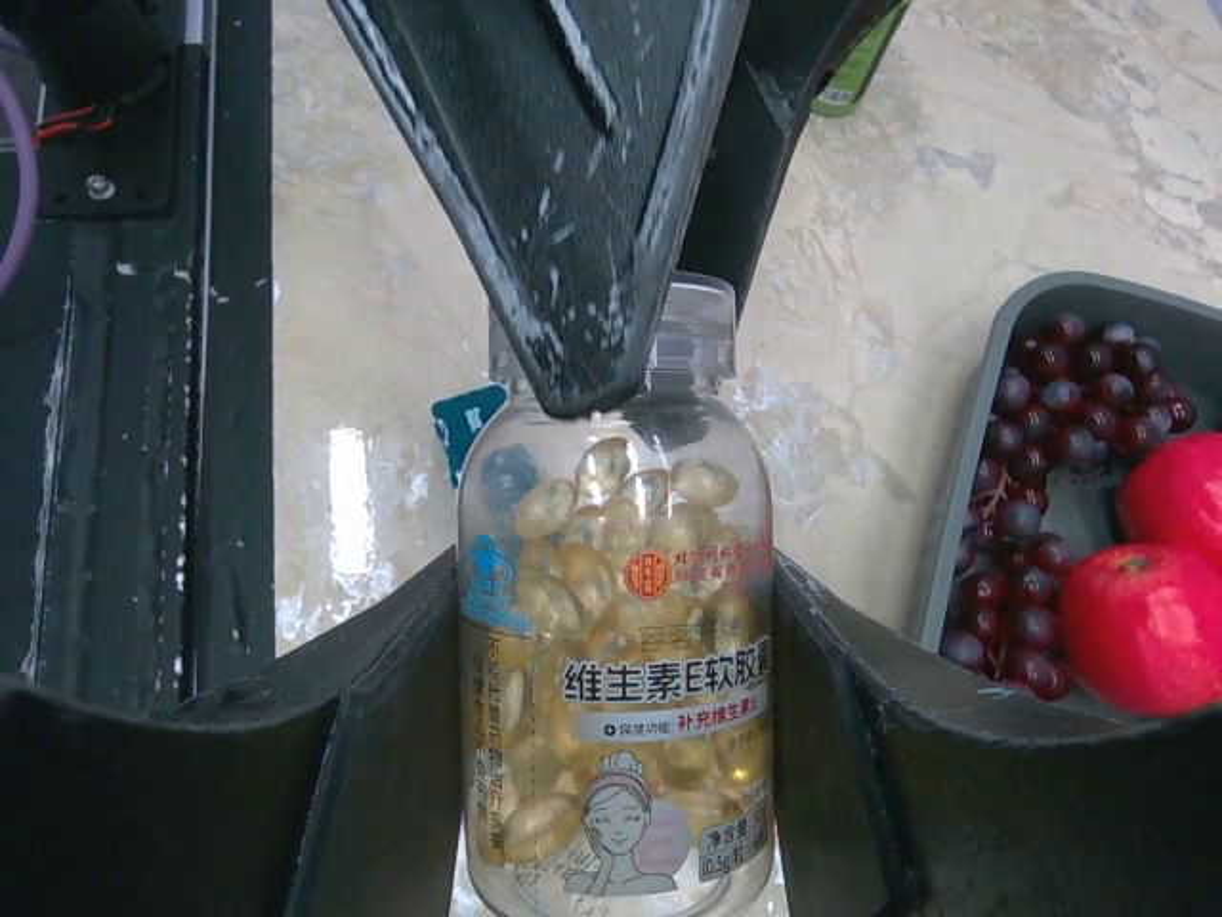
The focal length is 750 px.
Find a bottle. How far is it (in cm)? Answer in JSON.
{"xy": [617, 530], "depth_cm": 10.3}
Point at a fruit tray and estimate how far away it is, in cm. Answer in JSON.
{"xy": [1180, 329], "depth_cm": 41.0}
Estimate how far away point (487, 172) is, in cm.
9.2
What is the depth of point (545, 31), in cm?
8.9
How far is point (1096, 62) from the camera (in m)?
0.549
